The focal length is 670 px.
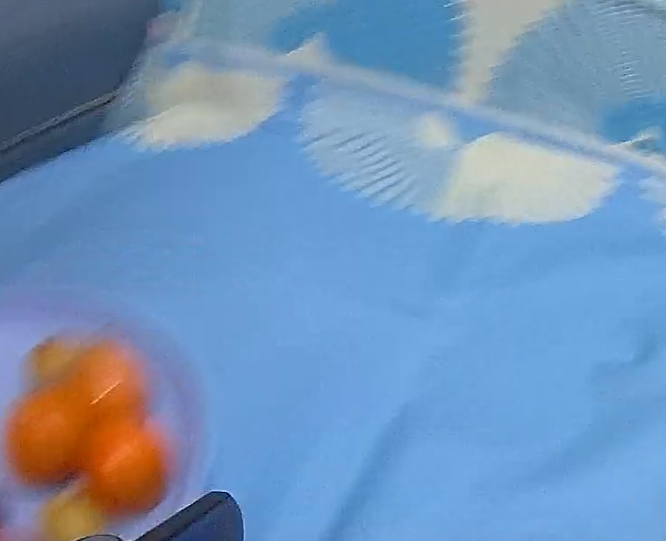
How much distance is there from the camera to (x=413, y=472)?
0.863ft

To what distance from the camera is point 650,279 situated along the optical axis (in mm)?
398

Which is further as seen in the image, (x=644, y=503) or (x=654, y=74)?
(x=654, y=74)

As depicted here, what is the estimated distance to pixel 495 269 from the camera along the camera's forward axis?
0.40 meters

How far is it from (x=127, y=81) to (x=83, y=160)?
113mm

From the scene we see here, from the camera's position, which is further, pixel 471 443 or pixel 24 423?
pixel 471 443

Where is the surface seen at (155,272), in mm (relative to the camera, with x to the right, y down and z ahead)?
(-105, -1, 387)

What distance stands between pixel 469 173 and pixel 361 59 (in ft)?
0.51

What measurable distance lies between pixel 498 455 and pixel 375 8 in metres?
0.43

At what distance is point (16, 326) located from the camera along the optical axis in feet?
1.03

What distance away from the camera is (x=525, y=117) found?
21.70 inches

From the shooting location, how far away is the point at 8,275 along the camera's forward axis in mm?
374

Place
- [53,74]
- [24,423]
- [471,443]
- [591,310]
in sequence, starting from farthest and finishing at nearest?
[53,74] → [591,310] → [471,443] → [24,423]

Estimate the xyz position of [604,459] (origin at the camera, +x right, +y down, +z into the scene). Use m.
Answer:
(0.117, 0.082, 0.268)

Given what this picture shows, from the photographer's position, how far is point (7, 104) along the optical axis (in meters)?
0.46

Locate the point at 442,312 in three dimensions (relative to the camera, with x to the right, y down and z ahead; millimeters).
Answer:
(59, 23, 362)

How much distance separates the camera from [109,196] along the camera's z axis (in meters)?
0.47

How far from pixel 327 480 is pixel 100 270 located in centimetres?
20.6

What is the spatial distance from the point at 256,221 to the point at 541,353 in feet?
0.69

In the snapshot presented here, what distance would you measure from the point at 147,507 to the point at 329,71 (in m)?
0.45

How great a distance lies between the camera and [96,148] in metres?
0.53

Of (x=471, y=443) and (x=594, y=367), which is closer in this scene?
(x=471, y=443)

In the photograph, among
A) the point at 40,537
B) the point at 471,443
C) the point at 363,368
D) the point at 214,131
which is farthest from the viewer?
the point at 214,131
